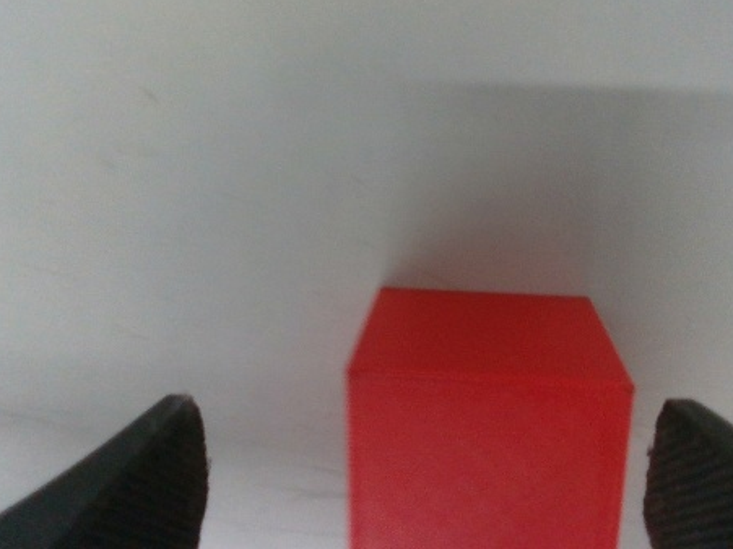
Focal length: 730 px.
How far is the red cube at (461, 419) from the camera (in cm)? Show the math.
Actual size ≈ 5.1 cm
Edge pixels: (348, 419), (629, 419)
Size in pixels = 629 - 348 = 281 px
Depth = focal length · actual size / size in pixels = 730 · 5.1 / 281 = 13.2 cm
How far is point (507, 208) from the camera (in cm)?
16.5
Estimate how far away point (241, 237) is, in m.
0.173
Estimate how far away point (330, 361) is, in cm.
17.8
